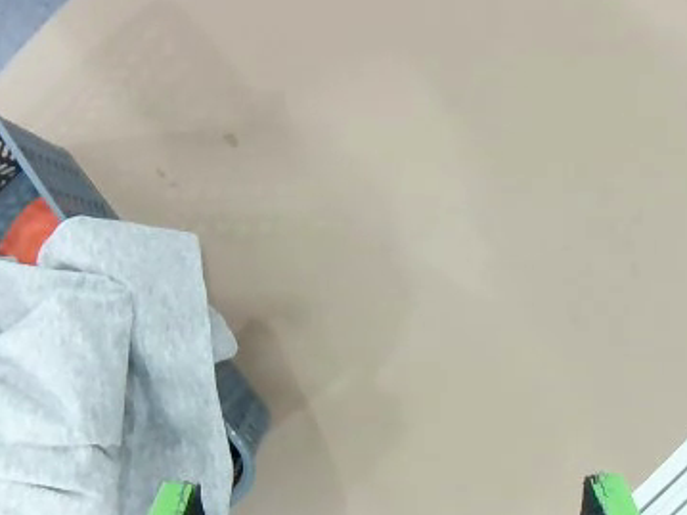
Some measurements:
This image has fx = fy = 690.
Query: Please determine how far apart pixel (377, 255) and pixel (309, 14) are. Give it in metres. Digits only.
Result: 0.190
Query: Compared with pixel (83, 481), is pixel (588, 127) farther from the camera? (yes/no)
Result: yes
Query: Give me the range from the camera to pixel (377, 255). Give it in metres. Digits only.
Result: 0.498
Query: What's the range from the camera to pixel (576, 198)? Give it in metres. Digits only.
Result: 0.489
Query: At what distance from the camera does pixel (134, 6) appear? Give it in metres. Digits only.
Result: 0.512
